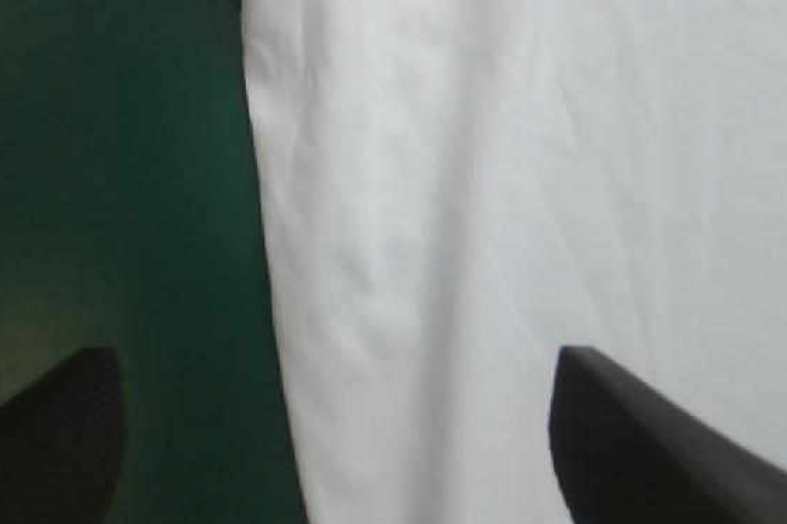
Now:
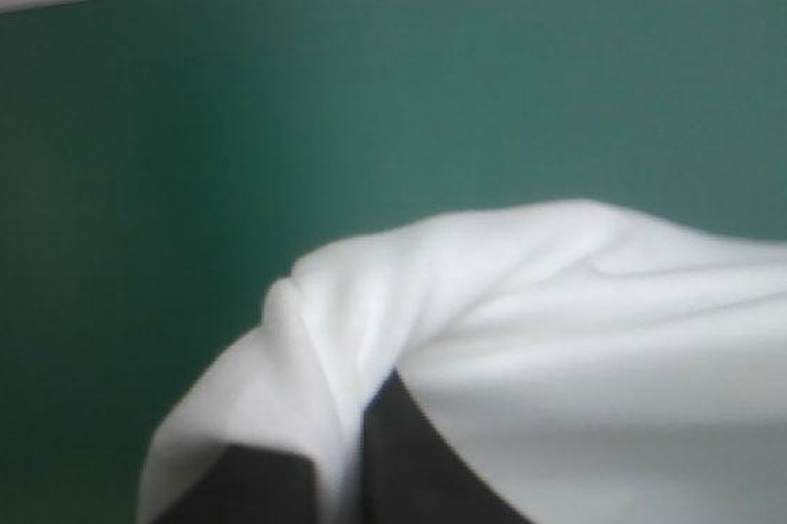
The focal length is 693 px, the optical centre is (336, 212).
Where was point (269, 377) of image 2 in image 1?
moved
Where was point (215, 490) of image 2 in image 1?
on the gripper
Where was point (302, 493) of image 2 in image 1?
on the gripper
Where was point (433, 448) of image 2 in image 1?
on the gripper
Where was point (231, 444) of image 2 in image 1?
on the gripper
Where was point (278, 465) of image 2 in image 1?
on the gripper
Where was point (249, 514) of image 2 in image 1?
on the gripper
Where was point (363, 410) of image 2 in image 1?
moved
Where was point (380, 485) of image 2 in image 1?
on the gripper
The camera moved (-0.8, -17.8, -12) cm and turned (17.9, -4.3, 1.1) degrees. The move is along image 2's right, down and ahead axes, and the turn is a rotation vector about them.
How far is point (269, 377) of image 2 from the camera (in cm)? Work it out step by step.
Same point in image 1: it moved, so can't triangulate
Depth by eye ≈ 9.9 cm
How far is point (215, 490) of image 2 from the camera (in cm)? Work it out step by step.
Same point in image 1: it moves with the camera, so can't triangulate
Depth by eye ≈ 7.5 cm
